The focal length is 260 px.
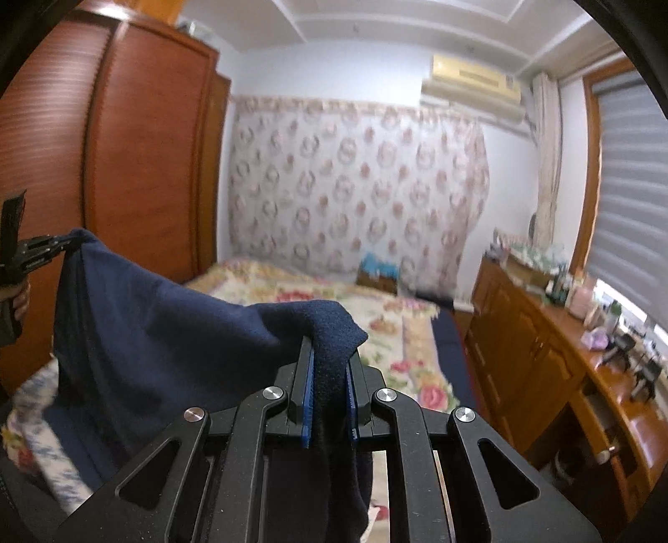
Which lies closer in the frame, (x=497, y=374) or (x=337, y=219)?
(x=497, y=374)

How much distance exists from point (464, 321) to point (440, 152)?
140.9cm

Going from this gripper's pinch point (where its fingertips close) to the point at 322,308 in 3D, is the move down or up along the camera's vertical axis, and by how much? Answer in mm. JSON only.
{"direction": "up", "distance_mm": 23}

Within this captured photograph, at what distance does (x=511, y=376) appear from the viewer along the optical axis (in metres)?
1.112

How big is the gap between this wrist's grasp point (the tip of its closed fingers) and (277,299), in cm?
122.7

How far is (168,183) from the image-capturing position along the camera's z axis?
1.079 m

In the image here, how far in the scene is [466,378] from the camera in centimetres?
86.8

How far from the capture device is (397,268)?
2.079 metres

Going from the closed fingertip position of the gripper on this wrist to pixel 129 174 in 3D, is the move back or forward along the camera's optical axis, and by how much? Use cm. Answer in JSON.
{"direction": "forward", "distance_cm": 68.4}

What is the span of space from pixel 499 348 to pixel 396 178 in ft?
4.838

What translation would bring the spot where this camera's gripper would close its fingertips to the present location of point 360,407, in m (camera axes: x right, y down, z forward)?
(0.009, 0.002, -0.060)

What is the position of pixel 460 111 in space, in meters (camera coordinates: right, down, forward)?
(1.074, -1.329, 1.559)

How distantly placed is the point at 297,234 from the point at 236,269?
825 millimetres

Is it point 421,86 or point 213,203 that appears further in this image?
point 213,203

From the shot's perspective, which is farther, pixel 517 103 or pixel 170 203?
pixel 517 103

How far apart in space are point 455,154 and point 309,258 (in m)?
1.537

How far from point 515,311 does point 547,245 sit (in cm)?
64.7

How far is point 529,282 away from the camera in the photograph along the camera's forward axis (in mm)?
1206

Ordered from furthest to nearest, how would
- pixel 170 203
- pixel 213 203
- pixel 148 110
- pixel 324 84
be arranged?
pixel 213 203 > pixel 324 84 > pixel 170 203 > pixel 148 110

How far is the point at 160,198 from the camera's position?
3.444 feet

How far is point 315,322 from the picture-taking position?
10.6 cm

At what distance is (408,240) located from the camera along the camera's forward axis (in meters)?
2.024

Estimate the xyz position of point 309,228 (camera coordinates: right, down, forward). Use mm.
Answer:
(-152, -413, 2189)

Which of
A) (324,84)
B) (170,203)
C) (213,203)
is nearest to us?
(170,203)

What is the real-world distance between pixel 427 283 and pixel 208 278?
5.513 feet

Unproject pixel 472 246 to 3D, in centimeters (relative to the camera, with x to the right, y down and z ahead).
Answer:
(122.7, -25.9, 192.3)

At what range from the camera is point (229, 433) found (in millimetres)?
59
